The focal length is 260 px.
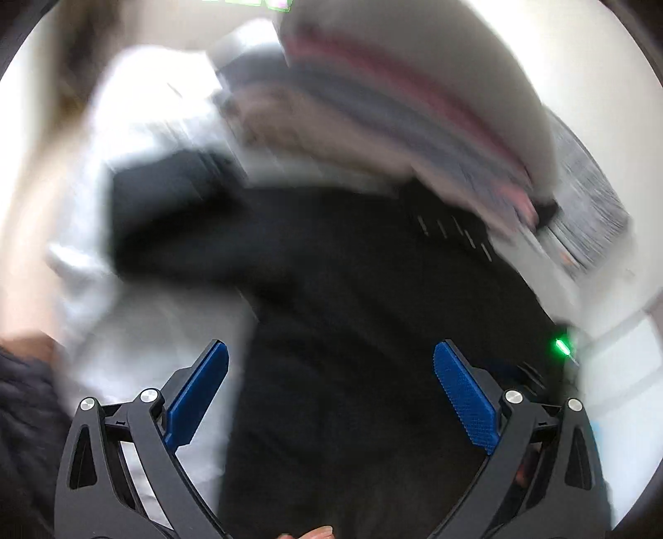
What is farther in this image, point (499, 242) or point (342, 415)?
point (499, 242)

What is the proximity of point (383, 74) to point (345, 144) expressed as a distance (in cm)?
16.6

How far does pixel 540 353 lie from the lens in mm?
407

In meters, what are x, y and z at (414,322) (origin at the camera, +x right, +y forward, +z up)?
(0.106, 0.306, -0.064)

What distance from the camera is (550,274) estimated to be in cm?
81.5

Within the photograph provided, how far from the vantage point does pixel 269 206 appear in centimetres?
30.3

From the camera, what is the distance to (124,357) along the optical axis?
15.7 centimetres

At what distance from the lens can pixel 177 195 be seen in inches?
8.26

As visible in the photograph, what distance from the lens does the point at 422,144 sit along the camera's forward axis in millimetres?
488

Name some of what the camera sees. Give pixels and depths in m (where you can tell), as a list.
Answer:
- small green light (561,346)
- black garment (352,290): 0.289 m

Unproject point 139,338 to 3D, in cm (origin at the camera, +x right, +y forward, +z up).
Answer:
(-16.7, 17.3, -5.9)

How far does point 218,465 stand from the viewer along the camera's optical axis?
0.145m

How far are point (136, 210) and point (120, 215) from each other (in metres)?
0.017

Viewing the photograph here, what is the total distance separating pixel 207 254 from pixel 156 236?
0.056 m

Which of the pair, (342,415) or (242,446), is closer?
(242,446)

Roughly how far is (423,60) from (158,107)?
551mm

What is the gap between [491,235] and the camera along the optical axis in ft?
2.137
